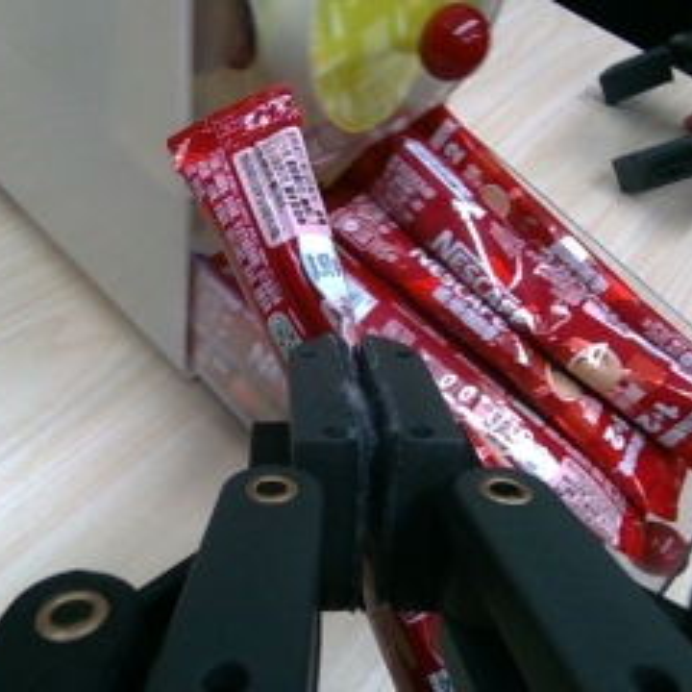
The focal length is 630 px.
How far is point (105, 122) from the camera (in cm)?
16.4
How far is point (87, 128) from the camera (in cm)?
17.4
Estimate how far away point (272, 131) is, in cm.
11.1
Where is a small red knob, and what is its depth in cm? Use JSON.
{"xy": [454, 50], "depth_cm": 14.8}
